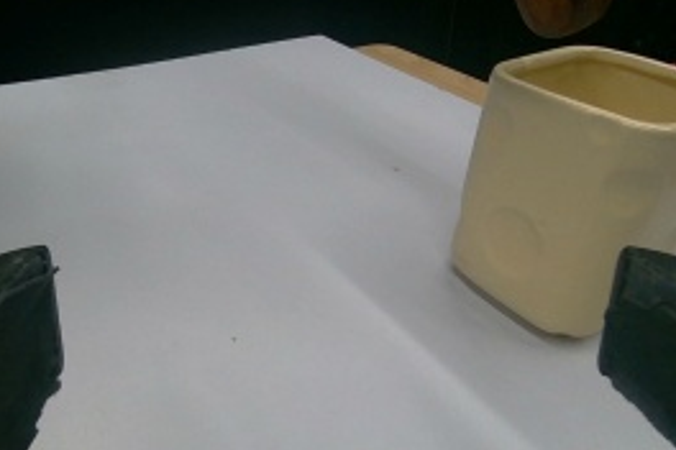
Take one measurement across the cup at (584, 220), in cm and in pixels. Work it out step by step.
True span ≈ 13.4 cm
Opposite edges: (553, 333), (632, 55)
Span in pixels = sqrt((632 - 553)^2 + (333 - 55)^2) = 289 px
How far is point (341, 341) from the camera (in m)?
0.255
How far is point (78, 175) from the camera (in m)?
0.374
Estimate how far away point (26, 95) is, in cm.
48.0
